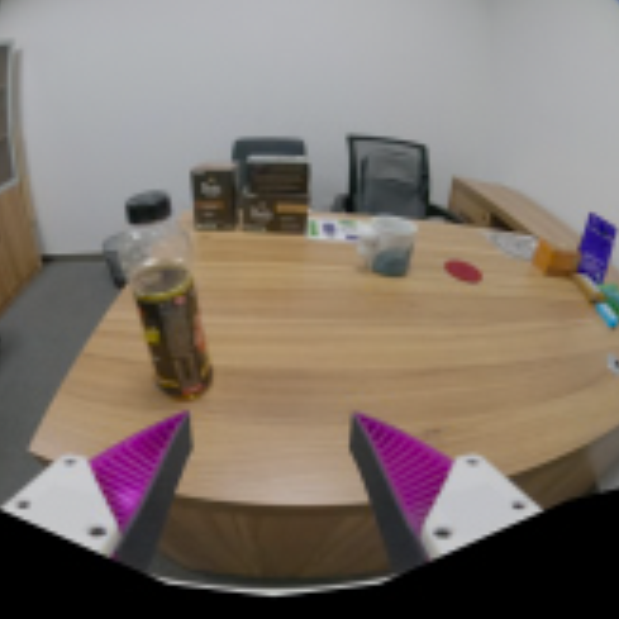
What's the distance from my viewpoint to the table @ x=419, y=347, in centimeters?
Roughly 46.1 cm
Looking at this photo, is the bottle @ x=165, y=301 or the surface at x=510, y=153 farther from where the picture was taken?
The surface at x=510, y=153
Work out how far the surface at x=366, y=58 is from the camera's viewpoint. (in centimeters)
Roughly 143.3 cm
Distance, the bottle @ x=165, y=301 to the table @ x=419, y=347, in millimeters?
Roughly 347 mm
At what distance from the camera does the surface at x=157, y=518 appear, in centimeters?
Roughly 8.4 cm
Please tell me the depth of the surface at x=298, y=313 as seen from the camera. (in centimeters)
Roughly 50.6 cm
